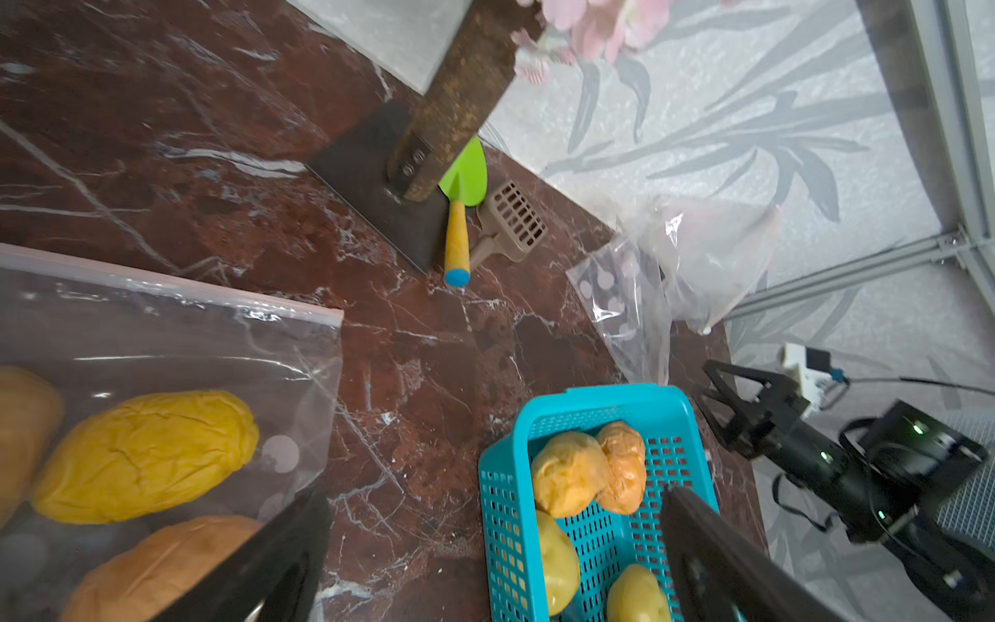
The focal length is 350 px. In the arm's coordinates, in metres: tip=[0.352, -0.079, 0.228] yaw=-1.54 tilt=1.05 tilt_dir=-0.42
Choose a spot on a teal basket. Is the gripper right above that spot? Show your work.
Teal basket: pixel (613, 540)
Where the gripper would land: (318, 489)
Error right in the image ≈ 0.326 m
Error up in the image ≈ -0.056 m
Image right, in the arm's axes = (cos(yaw), sin(yaw)) = (cos(-1.54), sin(-1.54)) = (0.031, -1.000)
Image up, in the arm's axes = (-sin(yaw), cos(yaw)) = (1.000, 0.031)
Move = error right * image right + error up * image up = 0.326 * (0.031, -1.000) + (-0.056) * (1.000, 0.031) = (-0.046, -0.328) m
Target = tip + move = (0.352, -0.079) + (-0.046, -0.328) = (0.306, -0.407) m
Distance to move = sqrt((-0.046)^2 + (-0.328)^2) = 0.331 m
Lined up (within 0.02 m)? 0.331 >= 0.02, so no
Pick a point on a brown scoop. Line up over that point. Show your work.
Brown scoop: pixel (513, 225)
Where the gripper would land: (318, 489)
Error right in the image ≈ 0.163 m
Error up in the image ≈ 0.271 m
Image right, in the arm's axes = (cos(yaw), sin(yaw)) = (cos(-1.54), sin(-1.54)) = (0.031, -1.000)
Image up, in the arm's axes = (-sin(yaw), cos(yaw)) = (1.000, 0.031)
Move = error right * image right + error up * image up = 0.163 * (0.031, -1.000) + 0.271 * (1.000, 0.031) = (0.276, -0.155) m
Target = tip + move = (0.352, -0.079) + (0.276, -0.155) = (0.628, -0.234) m
Distance to move = sqrt(0.276^2 + (-0.155)^2) = 0.317 m
Already lined up (within 0.02 m)? 0.317 >= 0.02, so no
